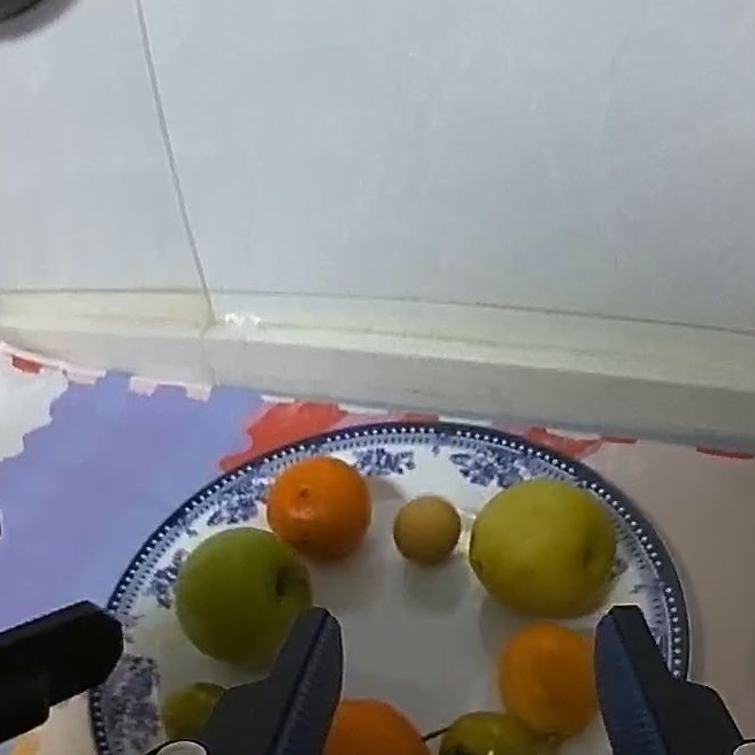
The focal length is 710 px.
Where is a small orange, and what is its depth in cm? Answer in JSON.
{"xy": [320, 506], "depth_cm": 25.8}
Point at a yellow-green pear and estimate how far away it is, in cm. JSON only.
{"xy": [544, 548], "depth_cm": 22.4}
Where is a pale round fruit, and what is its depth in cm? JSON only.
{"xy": [429, 530], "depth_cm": 26.0}
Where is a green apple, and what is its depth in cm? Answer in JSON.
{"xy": [238, 590], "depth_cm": 21.6}
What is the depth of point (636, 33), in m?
0.216
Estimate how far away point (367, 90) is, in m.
0.259
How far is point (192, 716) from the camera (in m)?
0.193
